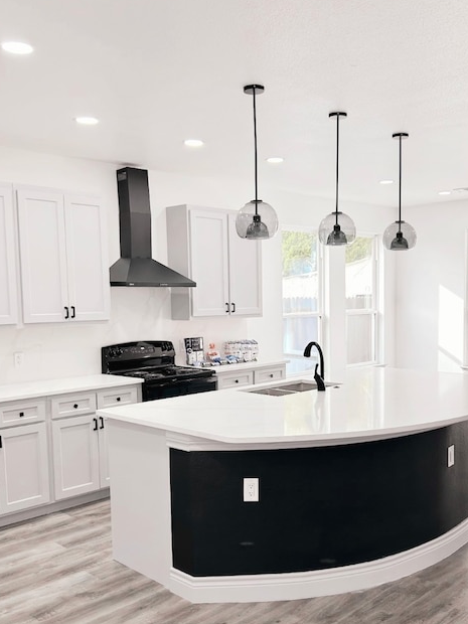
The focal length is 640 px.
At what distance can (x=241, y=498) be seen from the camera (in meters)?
3.15

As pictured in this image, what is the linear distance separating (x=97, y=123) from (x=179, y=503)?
255cm

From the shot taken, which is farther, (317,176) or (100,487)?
(317,176)

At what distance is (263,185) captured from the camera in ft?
22.8

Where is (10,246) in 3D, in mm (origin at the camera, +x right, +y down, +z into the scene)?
(-1599, -468, 4722)

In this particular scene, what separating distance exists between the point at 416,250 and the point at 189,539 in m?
6.40

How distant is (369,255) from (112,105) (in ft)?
17.7

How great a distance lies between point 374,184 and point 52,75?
422cm

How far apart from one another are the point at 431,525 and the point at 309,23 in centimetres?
267

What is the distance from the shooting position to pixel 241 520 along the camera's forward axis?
10.4 feet

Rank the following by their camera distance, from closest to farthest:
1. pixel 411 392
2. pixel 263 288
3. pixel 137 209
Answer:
pixel 411 392 < pixel 137 209 < pixel 263 288

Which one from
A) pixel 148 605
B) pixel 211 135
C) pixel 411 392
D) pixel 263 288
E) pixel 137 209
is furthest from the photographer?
pixel 263 288

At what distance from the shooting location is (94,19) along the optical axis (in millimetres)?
2749

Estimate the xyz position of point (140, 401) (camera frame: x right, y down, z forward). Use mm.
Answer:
(-747, 714, 5142)

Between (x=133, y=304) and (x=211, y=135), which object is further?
(x=133, y=304)

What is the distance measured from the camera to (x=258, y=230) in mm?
3841

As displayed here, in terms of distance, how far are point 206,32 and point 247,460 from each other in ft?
6.47

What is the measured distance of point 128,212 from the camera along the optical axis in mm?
5618

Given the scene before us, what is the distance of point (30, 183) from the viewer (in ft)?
16.9

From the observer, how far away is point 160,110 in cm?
406

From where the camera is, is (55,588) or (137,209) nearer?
(55,588)

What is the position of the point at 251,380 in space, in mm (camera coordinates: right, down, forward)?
(164, 659, 6099)

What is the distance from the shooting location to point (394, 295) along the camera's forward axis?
8.90 metres
